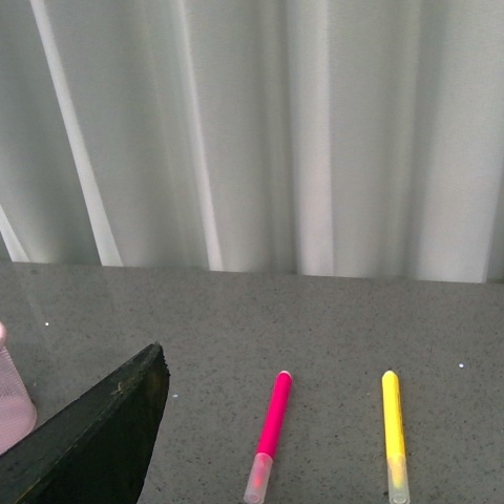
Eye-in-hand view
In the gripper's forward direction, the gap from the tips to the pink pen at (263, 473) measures 16 cm.
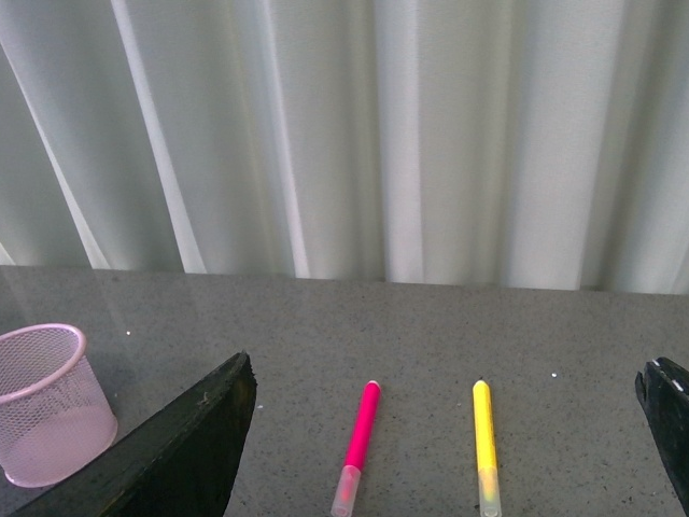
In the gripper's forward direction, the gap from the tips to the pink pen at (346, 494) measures 15 cm.
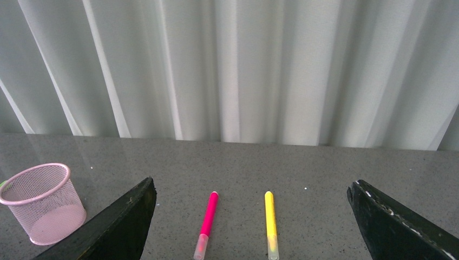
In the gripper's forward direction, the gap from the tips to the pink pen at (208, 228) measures 19 cm.
